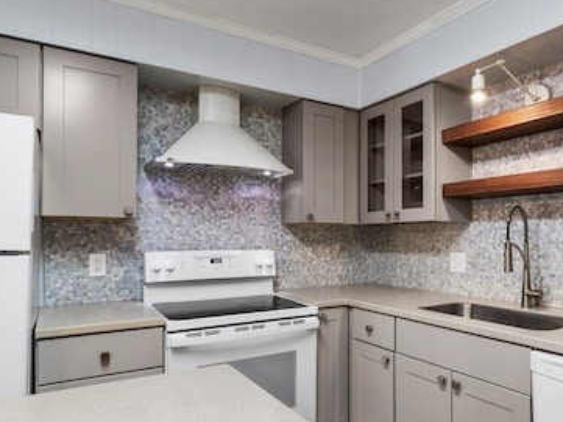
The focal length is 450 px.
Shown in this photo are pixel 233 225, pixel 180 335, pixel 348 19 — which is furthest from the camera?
pixel 233 225

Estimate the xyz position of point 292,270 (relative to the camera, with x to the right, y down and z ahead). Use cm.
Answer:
(9, 41, 317)

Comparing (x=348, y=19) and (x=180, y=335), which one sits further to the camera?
(x=348, y=19)

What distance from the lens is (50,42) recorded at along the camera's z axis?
2.35 metres

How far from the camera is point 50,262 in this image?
8.55ft

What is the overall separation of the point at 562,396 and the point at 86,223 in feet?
7.97

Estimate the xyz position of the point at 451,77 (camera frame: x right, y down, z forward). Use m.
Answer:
(0.93, -0.73, 2.38)

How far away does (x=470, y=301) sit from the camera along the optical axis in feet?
7.82

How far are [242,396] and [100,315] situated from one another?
1.46m

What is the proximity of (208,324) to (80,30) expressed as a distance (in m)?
1.52

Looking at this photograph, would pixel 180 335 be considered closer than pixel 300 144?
Yes

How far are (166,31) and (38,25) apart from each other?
1.81 ft

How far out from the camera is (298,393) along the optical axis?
2426 mm

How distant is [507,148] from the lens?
2.31m

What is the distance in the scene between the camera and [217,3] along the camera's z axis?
251cm

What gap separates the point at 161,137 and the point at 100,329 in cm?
124

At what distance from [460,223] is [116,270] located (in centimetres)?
198

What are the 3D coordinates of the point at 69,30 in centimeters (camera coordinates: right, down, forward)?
(-95, -83, 239)

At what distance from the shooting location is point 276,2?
7.98ft

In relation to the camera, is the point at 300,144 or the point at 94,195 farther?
the point at 300,144

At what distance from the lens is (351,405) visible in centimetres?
254

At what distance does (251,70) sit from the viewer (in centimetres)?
278

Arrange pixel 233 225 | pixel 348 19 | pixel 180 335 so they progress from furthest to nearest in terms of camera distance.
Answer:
pixel 233 225 → pixel 348 19 → pixel 180 335
